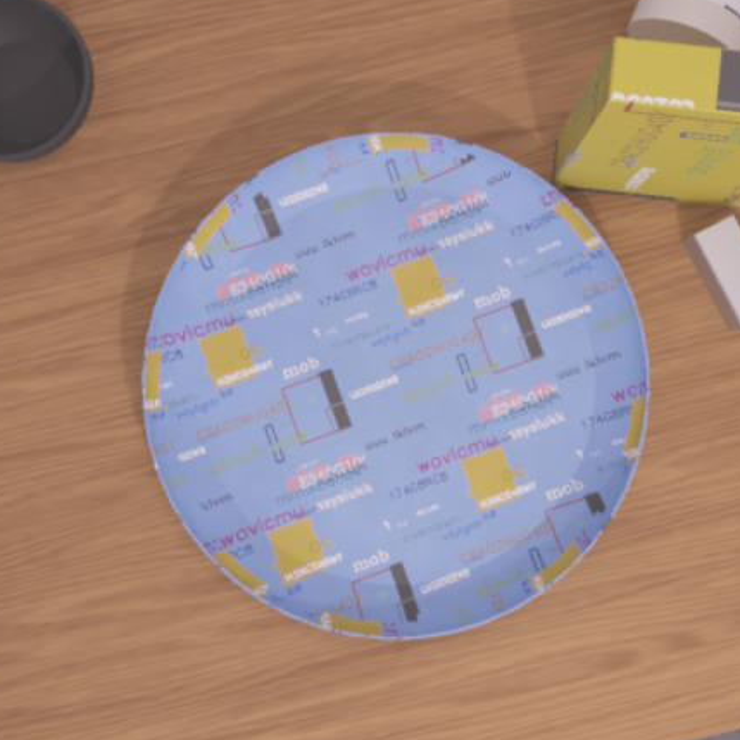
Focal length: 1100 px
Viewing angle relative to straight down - 3 degrees
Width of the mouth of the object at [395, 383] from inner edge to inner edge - 250 millimeters
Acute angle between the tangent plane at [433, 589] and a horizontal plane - 33 degrees
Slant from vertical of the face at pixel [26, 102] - 90 degrees
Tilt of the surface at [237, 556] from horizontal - 47 degrees
